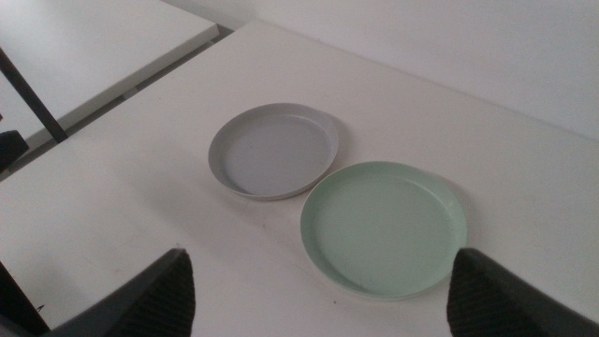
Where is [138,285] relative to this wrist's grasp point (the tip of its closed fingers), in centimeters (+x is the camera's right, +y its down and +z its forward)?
(-4.1, -0.7, -2.6)

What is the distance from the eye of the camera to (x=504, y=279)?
0.316ft

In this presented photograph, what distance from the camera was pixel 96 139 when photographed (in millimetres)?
661

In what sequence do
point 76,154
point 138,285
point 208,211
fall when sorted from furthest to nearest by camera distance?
point 76,154, point 208,211, point 138,285

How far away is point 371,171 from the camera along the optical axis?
0.544 metres

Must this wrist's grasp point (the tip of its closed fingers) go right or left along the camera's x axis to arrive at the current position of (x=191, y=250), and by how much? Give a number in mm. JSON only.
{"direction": "left", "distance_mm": 128}

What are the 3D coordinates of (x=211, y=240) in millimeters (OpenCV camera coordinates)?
(-99, 83, 507)

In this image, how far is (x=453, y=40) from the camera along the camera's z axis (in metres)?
0.594

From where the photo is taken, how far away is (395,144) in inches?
22.90

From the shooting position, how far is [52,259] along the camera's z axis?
516 millimetres

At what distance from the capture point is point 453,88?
64.5 cm

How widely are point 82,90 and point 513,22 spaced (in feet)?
2.228

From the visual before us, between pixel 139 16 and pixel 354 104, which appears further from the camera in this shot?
pixel 139 16

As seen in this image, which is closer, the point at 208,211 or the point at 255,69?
the point at 208,211

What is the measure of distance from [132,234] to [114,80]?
35.0 cm

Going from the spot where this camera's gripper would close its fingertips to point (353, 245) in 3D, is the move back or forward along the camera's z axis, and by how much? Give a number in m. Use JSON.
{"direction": "forward", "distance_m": 0.357}

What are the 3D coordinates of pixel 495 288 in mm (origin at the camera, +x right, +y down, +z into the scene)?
(45, 26, 94)

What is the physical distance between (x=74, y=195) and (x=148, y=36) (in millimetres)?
408

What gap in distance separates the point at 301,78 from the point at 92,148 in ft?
1.145

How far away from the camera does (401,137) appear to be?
59.0cm

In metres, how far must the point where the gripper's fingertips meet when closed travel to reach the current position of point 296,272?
0.355

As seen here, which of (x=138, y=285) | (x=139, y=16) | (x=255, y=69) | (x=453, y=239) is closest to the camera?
(x=138, y=285)

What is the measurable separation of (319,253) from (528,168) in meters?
0.285

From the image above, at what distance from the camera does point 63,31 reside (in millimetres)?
913

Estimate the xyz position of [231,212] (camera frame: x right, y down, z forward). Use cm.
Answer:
(-7.8, 5.3, 53.2)

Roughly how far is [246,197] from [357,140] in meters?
0.179

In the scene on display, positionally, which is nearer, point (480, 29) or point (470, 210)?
point (470, 210)
